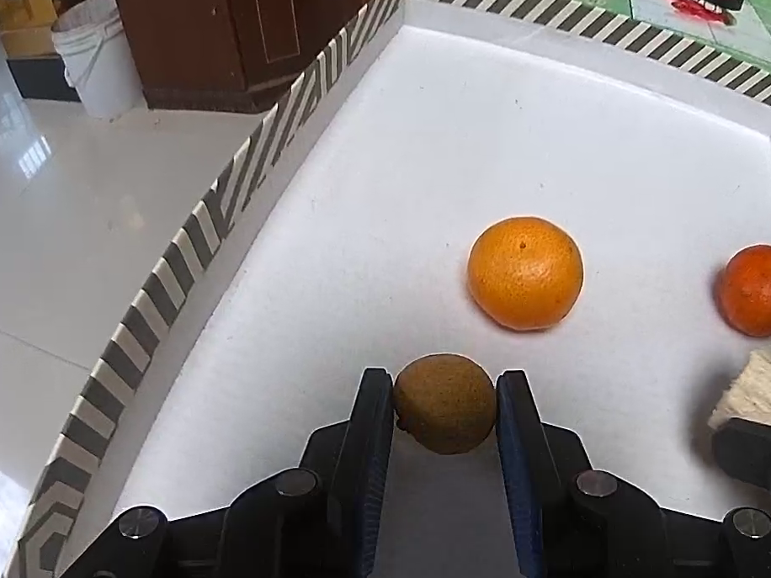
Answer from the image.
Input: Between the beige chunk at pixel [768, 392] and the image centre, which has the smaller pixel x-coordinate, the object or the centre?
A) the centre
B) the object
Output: A)
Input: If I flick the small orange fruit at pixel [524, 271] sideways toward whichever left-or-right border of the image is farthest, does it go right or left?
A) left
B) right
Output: A)
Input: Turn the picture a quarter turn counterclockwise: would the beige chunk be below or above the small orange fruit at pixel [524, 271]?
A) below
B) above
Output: B)
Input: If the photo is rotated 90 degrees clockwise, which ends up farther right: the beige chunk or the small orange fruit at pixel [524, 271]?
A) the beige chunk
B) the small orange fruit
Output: B)
